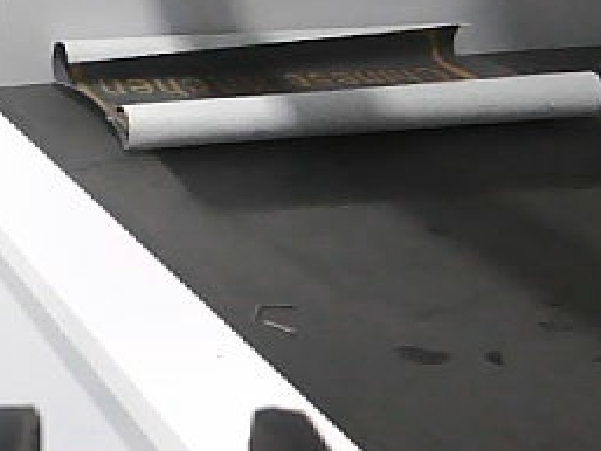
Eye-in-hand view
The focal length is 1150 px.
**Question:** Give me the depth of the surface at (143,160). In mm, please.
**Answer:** 804mm.

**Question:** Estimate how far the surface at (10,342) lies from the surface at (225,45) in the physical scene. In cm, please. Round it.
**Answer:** 39cm.

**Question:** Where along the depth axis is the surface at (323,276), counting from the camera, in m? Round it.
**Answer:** 0.66m.

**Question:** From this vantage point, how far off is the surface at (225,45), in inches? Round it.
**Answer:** 39in.

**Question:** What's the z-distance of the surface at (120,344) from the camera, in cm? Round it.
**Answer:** 53cm.

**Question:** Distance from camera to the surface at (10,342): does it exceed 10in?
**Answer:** Yep.

